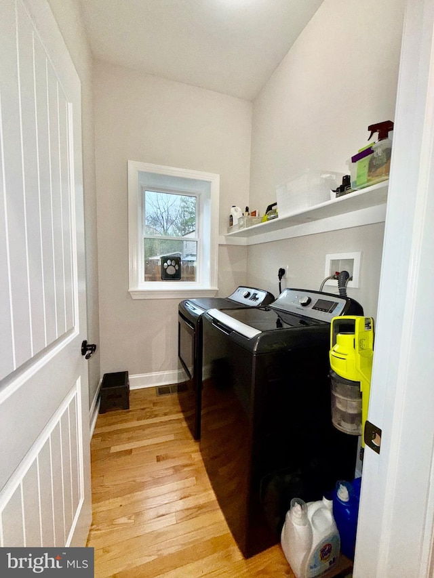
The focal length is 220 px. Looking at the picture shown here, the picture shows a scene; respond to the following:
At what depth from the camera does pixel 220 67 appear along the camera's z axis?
75.8 inches

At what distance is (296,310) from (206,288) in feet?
3.97

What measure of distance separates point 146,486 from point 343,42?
9.13 ft

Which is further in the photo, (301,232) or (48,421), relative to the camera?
(301,232)

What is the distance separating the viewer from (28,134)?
54 centimetres

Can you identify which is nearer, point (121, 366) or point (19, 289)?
point (19, 289)

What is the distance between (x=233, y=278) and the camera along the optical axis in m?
2.47

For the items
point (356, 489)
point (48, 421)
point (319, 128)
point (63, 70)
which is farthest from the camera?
point (319, 128)

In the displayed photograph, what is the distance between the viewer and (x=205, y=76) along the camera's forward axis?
6.61 feet

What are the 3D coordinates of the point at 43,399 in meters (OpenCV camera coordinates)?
(-0.47, 0.30, 0.60)

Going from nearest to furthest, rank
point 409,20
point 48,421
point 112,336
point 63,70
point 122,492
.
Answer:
1. point 409,20
2. point 48,421
3. point 63,70
4. point 122,492
5. point 112,336

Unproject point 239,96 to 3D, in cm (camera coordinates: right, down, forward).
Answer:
(23, -196, 226)

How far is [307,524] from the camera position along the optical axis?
0.86 m

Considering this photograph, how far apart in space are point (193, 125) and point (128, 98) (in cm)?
60

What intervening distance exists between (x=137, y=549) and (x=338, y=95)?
256 cm

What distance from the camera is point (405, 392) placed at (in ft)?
1.56

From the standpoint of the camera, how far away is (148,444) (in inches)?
61.2

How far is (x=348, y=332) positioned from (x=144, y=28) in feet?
7.99

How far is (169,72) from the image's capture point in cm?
199

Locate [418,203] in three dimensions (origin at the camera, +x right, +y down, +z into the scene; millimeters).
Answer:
(410, -174, 453)

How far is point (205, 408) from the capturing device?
132 cm

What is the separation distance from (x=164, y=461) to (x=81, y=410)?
803mm

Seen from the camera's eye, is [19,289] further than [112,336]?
No
